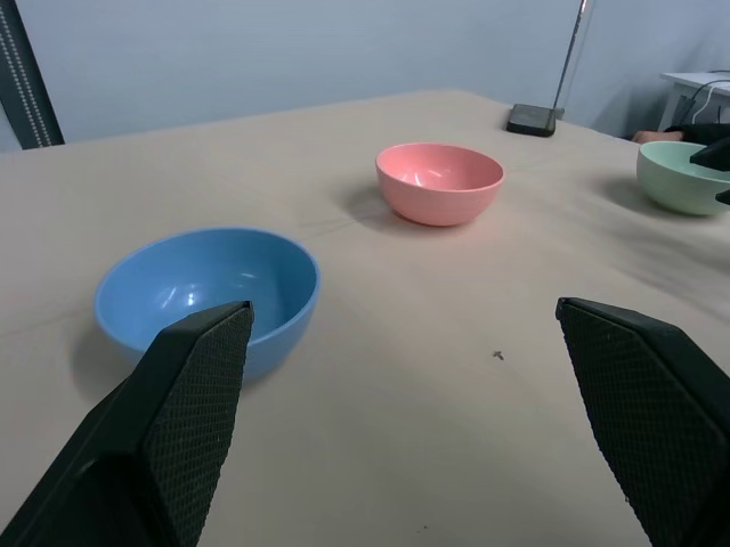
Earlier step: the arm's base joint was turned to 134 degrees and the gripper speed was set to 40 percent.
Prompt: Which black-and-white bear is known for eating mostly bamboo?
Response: The giant panda

Prompt: What distance is point [681, 239] from the camera at?
Response: Point [681, 239] is at a depth of 45.6 cm.

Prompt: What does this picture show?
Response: It shows a blue bowl, a pink bowl and a pale green bowl on a beige tabletop, seen between two black gripper fingers.

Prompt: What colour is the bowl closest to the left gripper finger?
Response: It is blue.

Prompt: Estimate depth: the blue bowl near [205, 291].
Response: The z-distance from the camera to the blue bowl near [205, 291] is 32.8 cm.

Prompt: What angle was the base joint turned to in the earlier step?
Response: The base joint was turned to 134 degrees.

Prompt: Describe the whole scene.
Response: Three bowls, one blue, one pink and one pale green, sit spread out on a beige table, with black gripper fingers in the foreground. A small black base with a thin upright rod stands near the back edge of the table. Behind the table is a plain pale bluish-grey wall, and something dark reaches the green bowl at the right edge.

Prompt: what is distance of point [662, 247] to the camera
Response: In camera coordinates, point [662, 247] has a depth of 44.1 cm.

